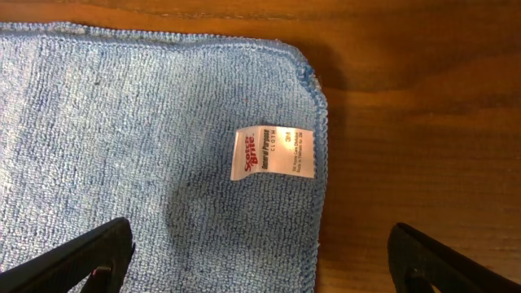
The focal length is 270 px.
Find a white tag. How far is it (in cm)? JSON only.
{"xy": [273, 147], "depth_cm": 10.9}
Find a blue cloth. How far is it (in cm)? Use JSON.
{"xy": [127, 102], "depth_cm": 12.2}
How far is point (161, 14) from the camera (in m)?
0.136
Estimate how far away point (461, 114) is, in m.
0.118
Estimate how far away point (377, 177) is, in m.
0.118
